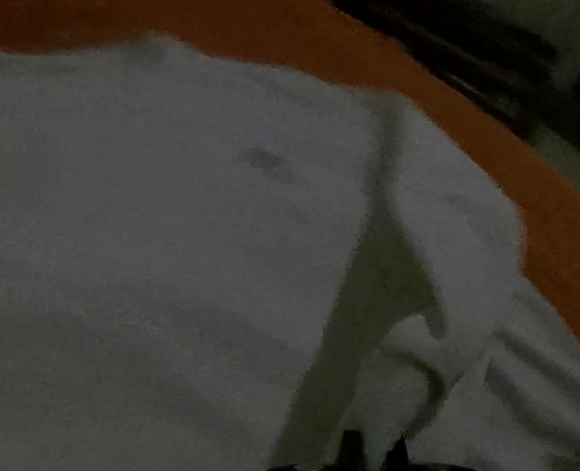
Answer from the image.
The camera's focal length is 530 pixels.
The range from the camera to point (164, 59) is 41.9 cm.
A string stretched from point (164, 59) to point (242, 191) would measure 16.4 cm.
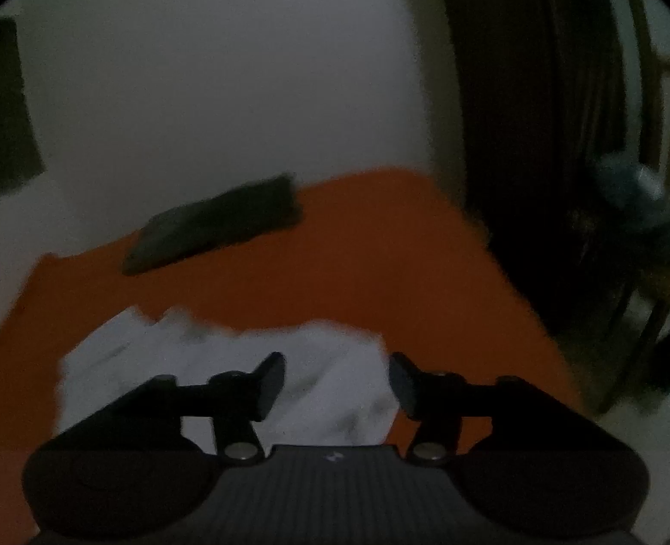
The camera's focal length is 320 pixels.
The range from the camera to point (186, 136) is 104.5 cm.
A string stretched from point (176, 334) to point (186, 136) would measure 87.3 cm.
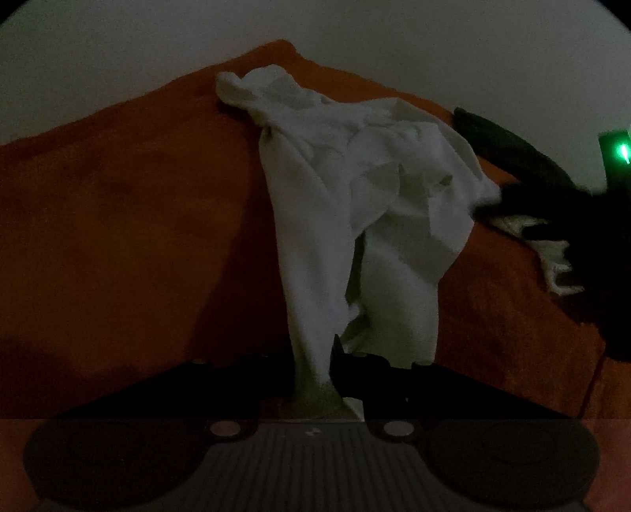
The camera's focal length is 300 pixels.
The range from the camera to point (306, 20) is 81.9 cm.
A string stretched from point (331, 78) to point (355, 45) would measure 55.3 cm.
